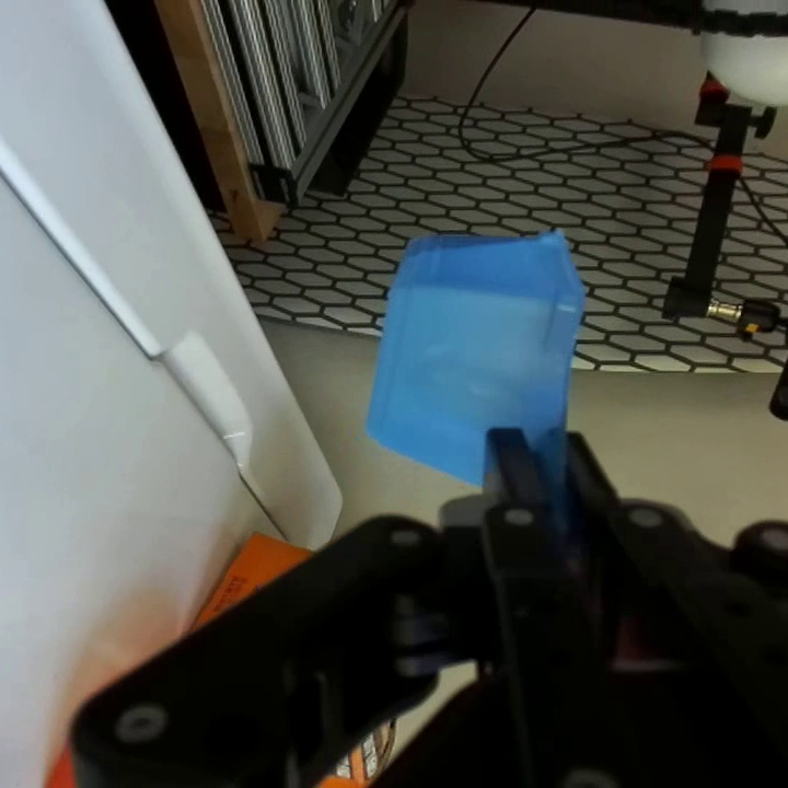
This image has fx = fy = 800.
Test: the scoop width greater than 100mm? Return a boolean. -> false
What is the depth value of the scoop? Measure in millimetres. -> about 177mm
